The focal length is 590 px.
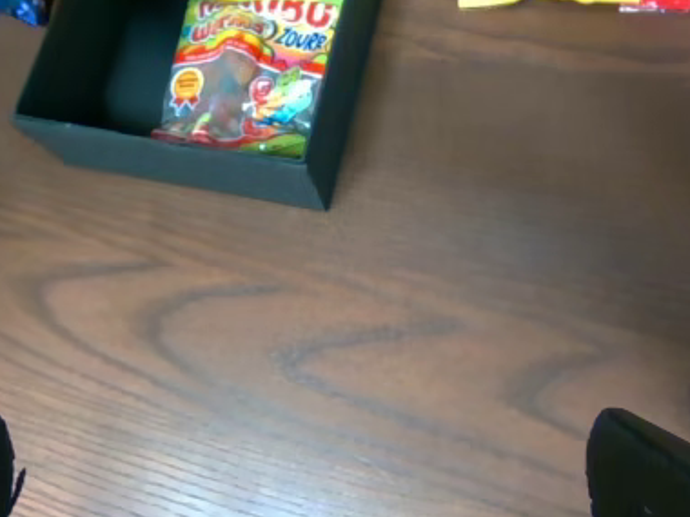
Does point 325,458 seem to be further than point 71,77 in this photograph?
No

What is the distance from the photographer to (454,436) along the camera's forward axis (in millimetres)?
351

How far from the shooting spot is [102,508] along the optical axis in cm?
36.0

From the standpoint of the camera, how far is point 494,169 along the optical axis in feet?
1.279

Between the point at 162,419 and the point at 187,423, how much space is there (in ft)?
0.057

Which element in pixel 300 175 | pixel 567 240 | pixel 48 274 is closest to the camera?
pixel 300 175

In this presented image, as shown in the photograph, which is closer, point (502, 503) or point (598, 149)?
point (502, 503)

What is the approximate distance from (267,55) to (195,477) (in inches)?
11.27

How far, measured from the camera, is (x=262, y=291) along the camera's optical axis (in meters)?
0.386

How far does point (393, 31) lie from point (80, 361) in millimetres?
319

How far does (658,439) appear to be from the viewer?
0.086 meters

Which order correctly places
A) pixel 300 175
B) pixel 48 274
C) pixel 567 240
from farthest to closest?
pixel 48 274 → pixel 567 240 → pixel 300 175

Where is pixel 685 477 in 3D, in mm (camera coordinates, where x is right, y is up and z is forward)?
(42, -27, 77)

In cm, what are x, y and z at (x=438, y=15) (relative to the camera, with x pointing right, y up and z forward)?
(6.6, 17.4, 42.4)

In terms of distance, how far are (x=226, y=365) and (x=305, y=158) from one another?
0.145m

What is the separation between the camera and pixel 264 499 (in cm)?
35.2

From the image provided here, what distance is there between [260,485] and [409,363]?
11.6 centimetres

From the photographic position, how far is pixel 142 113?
43.1 centimetres

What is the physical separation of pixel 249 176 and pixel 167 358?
5.18 inches

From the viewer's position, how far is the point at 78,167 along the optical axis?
425 mm

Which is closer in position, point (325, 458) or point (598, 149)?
point (325, 458)

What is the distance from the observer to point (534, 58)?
407 millimetres

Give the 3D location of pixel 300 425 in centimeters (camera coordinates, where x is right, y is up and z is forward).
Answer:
(-2.8, -10.2, 36.1)
